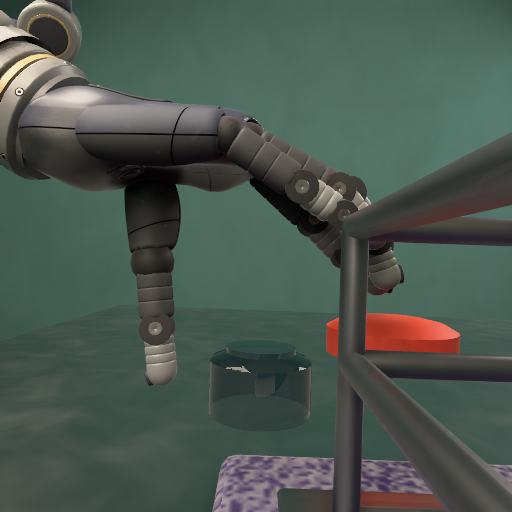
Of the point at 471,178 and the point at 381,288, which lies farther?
the point at 381,288

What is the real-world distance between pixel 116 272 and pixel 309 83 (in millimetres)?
1302

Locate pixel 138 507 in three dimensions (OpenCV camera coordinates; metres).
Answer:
(-0.052, 0.112, 0.182)

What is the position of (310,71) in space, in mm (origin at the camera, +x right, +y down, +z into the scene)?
(264, -892, 1984)

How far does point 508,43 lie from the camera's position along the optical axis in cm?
198.3

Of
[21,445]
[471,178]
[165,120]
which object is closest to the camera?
[471,178]

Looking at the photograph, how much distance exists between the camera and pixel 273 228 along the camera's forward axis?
1972 millimetres

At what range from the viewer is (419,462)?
7.4 centimetres

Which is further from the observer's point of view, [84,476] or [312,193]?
[84,476]

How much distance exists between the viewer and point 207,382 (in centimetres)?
37.4

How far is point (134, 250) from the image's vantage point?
0.21 meters

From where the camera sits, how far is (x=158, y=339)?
20.7 centimetres

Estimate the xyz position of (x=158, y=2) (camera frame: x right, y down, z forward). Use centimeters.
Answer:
(-47.3, -123.1, 199.2)

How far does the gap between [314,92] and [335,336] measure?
1967mm

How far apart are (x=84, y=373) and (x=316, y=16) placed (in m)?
2.09

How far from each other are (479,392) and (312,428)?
192 mm

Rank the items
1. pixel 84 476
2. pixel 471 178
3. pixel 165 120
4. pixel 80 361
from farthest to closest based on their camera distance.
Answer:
pixel 80 361
pixel 84 476
pixel 165 120
pixel 471 178

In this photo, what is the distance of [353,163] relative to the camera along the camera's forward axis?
77.79 inches

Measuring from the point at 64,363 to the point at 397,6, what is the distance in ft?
7.32

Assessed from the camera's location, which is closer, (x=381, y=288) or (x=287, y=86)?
(x=381, y=288)

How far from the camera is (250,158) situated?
0.16 meters

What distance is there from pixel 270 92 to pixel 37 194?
4.026ft

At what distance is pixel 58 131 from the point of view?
16.9 cm
